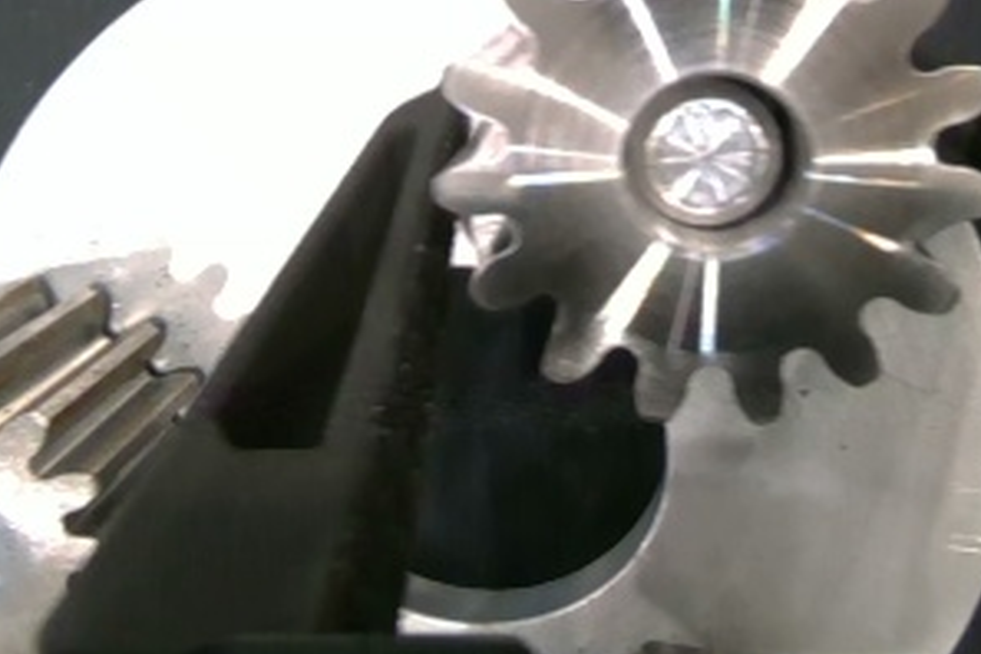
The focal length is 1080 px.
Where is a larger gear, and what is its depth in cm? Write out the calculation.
Location: (705, 183)
Edge pixels: (473, 145), (933, 145)
Size in pixels = 933 - 473 = 460 px
True size ~ 4.1 cm
Depth = focal length * true size / size in pixels = 1080 * 4.1 / 460 = 9.6 cm
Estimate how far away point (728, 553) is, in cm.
14.1
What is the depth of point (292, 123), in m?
0.130
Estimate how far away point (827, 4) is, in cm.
9.4
